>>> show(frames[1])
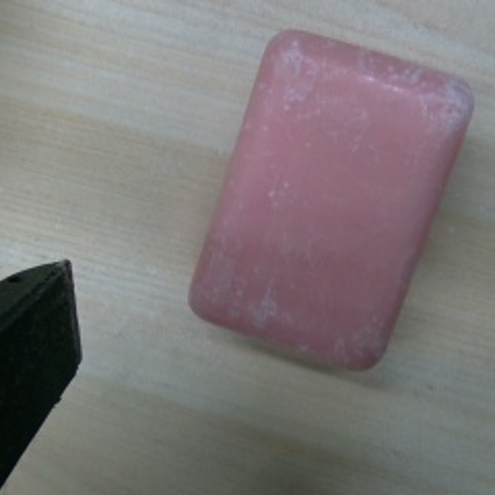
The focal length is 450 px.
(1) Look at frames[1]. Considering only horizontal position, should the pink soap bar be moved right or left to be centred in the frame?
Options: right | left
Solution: left
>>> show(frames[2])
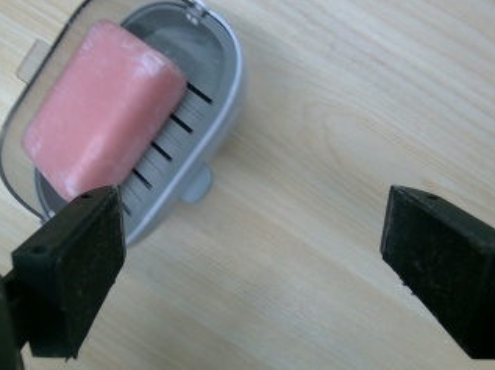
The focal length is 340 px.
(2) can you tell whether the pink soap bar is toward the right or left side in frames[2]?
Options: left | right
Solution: left
